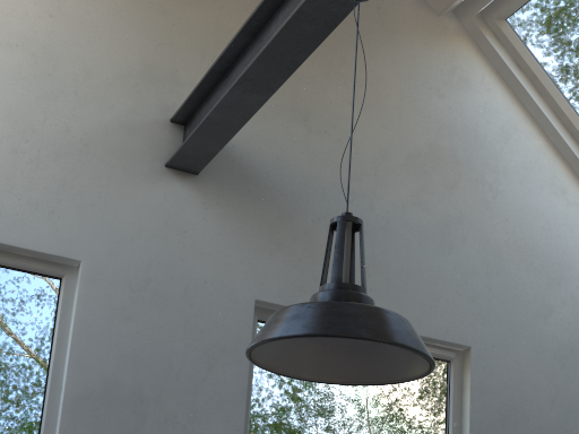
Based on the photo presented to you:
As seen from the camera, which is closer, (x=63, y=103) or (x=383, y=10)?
(x=63, y=103)

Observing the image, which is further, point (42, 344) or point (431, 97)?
point (431, 97)

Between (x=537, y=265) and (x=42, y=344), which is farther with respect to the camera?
(x=537, y=265)

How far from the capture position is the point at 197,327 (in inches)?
145

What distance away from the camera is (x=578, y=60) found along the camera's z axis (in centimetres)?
456

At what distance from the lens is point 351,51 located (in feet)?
14.5

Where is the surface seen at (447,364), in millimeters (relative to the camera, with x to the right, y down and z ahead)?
(653, 620, 4198)

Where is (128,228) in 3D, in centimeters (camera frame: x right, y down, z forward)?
(-60, 4, 369)

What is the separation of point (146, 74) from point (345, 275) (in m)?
1.87

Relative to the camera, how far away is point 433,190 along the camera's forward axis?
4374 mm

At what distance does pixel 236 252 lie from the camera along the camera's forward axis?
152 inches

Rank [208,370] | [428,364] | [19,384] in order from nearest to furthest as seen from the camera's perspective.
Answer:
[428,364] → [19,384] → [208,370]

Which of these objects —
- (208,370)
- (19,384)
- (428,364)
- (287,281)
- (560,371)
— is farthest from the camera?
(560,371)

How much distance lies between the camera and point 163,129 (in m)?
3.90

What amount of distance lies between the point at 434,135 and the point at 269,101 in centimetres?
79

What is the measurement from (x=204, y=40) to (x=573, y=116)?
174cm

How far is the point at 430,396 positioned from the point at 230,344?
0.93 meters

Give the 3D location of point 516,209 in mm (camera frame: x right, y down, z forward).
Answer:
(992, -23, 4534)

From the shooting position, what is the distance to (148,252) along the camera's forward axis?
12.1ft

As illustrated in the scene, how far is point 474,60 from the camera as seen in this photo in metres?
4.72

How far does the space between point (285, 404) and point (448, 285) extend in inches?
35.9

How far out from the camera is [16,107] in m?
3.66

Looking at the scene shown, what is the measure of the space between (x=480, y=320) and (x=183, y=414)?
4.62ft
